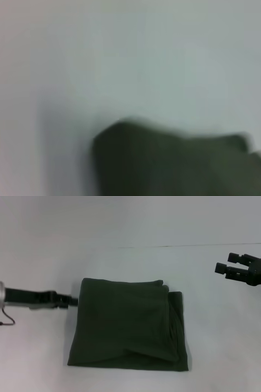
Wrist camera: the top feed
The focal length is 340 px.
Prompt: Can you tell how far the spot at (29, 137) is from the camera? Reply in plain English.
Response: 0.231 m.

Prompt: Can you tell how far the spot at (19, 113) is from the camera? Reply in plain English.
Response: 0.235 m.

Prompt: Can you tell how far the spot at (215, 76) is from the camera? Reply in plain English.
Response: 0.469 m.

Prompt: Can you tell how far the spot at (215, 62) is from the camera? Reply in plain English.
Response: 0.488 m.

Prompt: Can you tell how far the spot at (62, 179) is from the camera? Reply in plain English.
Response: 0.232 m.

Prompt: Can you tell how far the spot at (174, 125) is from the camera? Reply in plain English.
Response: 0.349 m.

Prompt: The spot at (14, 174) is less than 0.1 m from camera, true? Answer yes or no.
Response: no

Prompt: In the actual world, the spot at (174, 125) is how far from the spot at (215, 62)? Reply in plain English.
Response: approx 0.177 m

